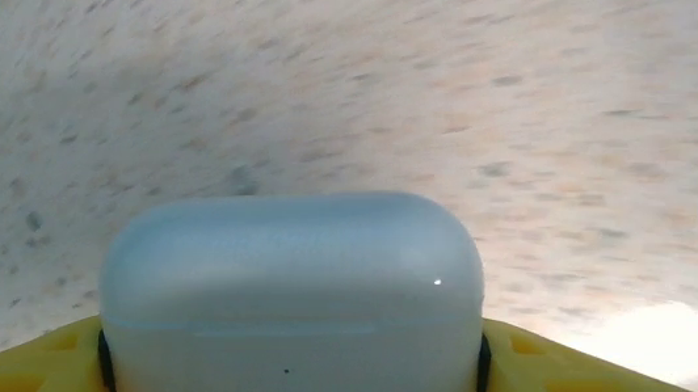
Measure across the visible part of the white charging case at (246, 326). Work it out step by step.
True span ≈ 5.6 cm
Endpoints: (104, 328), (481, 324)
Span in the image = sqrt((481 - 104)^2 + (328 - 324)^2) = 377 px
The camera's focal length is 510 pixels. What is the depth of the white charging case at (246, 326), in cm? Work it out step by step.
Depth = focal length * true span / span in the image = 510 * 5.6 / 377 = 7.6 cm
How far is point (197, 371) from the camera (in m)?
0.073
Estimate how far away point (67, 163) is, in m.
0.153
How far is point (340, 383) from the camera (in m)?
0.073
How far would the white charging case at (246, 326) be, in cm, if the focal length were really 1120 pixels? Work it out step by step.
Depth = focal length * true span / span in the image = 1120 * 5.6 / 377 = 16.6 cm
